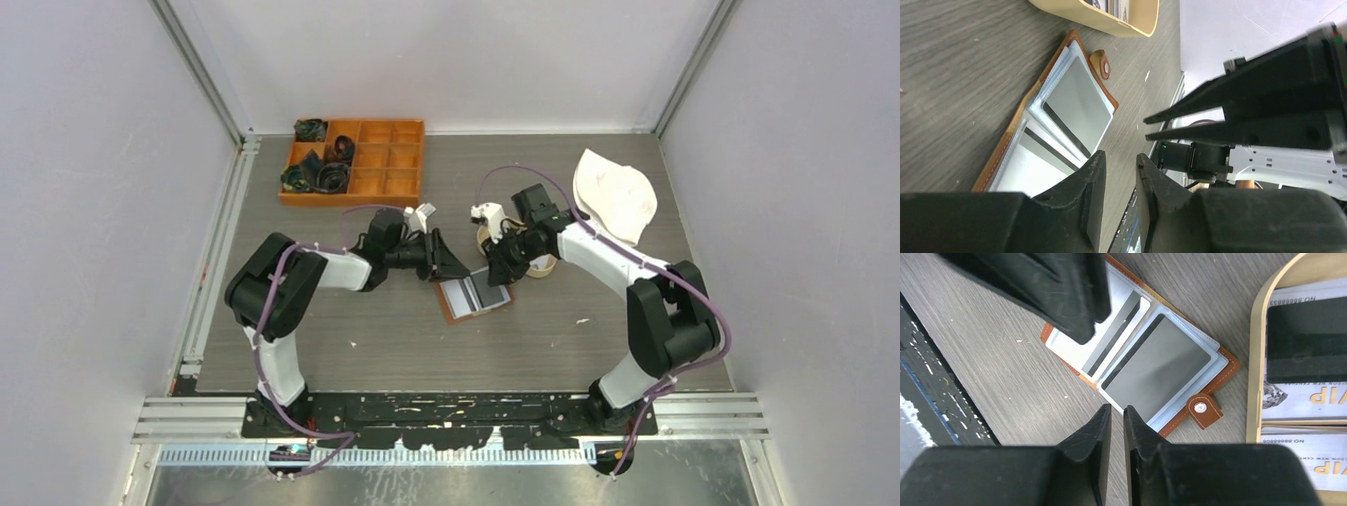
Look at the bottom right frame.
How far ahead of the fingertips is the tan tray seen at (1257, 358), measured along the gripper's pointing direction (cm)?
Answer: To be level with the tan tray seen at (1257, 358), the gripper must still advance 2.0 centimetres.
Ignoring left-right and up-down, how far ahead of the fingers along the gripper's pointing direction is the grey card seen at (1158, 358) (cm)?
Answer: The along-axis distance from the fingertips to the grey card seen at (1158, 358) works out to 5.3 centimetres.
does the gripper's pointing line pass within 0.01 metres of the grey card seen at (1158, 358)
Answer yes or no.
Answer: no
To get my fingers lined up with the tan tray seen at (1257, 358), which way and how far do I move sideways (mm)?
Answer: I need to move sideways to line up with the tan tray seen at (1257, 358), and the move is 89 millimetres to the right.
